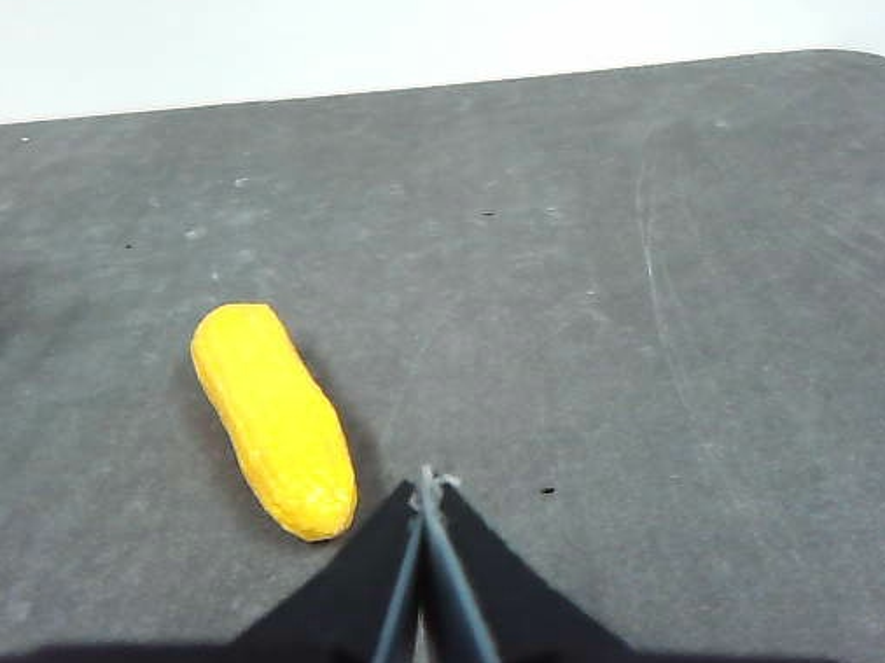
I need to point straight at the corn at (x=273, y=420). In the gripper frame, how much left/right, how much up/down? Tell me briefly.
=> Move 5.6cm to the left and 5.5cm down.
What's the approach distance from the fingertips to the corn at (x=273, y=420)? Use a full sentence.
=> Moving straight along its axis, the tool tip reaches the level of the corn at (x=273, y=420) after 13.9cm.
